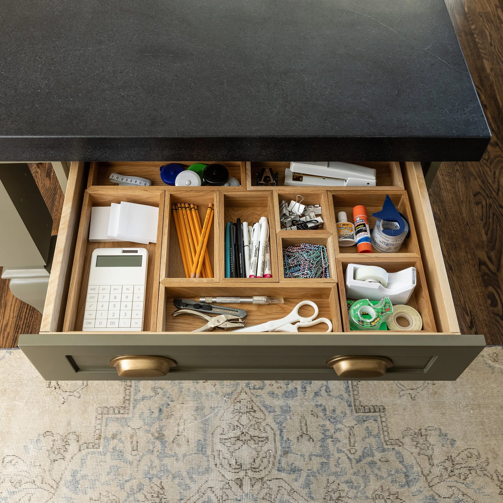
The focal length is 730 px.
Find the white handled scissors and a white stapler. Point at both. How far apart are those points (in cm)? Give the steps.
White handled scissors: pixel (289, 321), depth ≈ 148.2 cm
White stapler: pixel (330, 175), depth ≈ 157.8 cm
Gap in the image plane ≈ 32.0 cm
Depth gap = 157.8 - 148.2 = 9.6 cm
Straight-line distance = sqrt(gap in the image plane^2 + depth gap^2) = sqrt(32.0^2 + 9.6^2) = 33.4 cm
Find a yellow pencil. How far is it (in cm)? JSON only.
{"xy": [202, 241], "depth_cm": 154.4}
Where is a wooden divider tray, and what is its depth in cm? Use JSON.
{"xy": [249, 212], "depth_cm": 163.2}
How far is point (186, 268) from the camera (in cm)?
155.4
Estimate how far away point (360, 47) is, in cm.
140.8
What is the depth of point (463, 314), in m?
2.102
